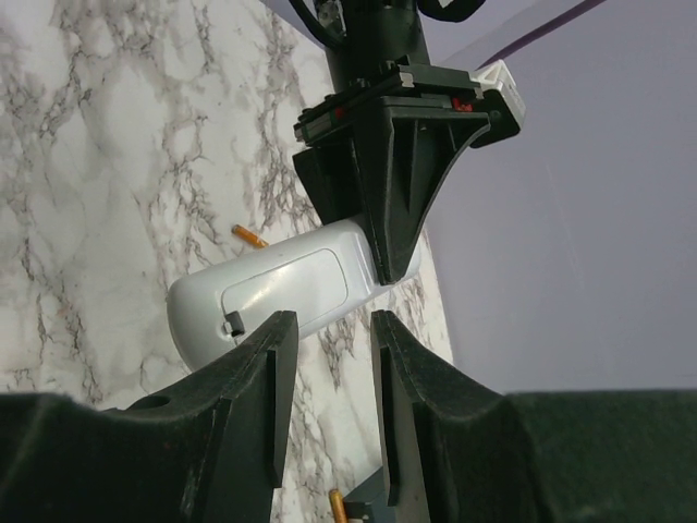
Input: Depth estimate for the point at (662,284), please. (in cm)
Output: 59.2 cm.
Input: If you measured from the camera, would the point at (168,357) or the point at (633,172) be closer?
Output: The point at (168,357).
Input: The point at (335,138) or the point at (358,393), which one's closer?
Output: The point at (335,138).
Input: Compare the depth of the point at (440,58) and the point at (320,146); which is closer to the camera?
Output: The point at (320,146).
